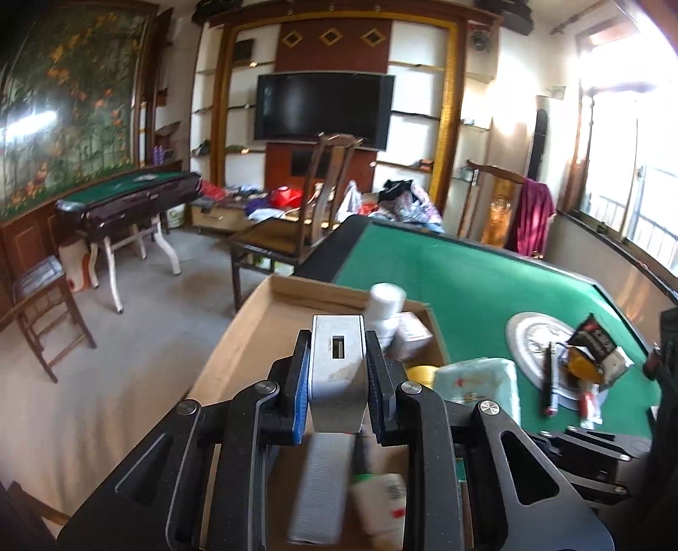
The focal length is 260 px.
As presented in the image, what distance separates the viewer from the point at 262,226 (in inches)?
53.37

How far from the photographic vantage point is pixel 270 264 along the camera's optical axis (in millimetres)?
1410

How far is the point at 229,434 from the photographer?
0.056 metres

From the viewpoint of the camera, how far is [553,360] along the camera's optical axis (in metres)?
0.263

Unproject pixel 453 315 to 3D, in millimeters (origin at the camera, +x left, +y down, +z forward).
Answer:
(-178, 58, 364)

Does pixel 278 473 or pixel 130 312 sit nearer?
pixel 278 473

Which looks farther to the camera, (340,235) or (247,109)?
(247,109)

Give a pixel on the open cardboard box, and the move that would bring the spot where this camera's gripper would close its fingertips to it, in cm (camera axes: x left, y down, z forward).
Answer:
(271, 314), offset (7.5, 0.9, 16.9)

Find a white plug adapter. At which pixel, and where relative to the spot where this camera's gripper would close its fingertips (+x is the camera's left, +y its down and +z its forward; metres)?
(338, 360), offset (-0.001, -0.001, -0.028)

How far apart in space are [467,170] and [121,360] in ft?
9.043

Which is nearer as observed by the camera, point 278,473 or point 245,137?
point 278,473

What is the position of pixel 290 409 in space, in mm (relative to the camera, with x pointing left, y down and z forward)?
(14, 41, 73)

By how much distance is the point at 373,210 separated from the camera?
2.004m

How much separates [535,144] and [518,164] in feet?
0.911

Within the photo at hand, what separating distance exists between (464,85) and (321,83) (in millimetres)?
1207

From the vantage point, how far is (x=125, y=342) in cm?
108.3

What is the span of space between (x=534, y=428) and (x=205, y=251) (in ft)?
7.793

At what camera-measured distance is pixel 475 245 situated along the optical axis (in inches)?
25.36

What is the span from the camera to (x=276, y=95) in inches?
74.81
